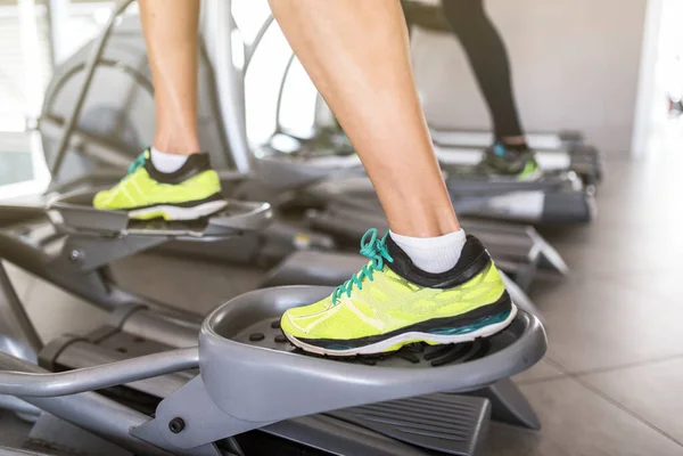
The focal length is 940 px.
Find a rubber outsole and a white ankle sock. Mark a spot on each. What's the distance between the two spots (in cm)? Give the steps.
Rubber outsole: pixel (408, 340), depth ≈ 106.4 cm
White ankle sock: pixel (433, 250), depth ≈ 104.0 cm
Gap across the image ≈ 10.5 cm
Depth gap = 106.4 - 104.0 = 2.4 cm
Distance = √(gap across the image² + depth gap²) = √(10.5² + 2.4²) = 10.8 cm
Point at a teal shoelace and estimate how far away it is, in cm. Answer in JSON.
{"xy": [368, 269], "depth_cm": 108.4}
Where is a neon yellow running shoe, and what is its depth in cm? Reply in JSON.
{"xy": [403, 304], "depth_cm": 104.9}
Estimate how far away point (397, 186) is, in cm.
102.8
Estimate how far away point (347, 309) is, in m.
1.072
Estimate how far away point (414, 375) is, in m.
0.995
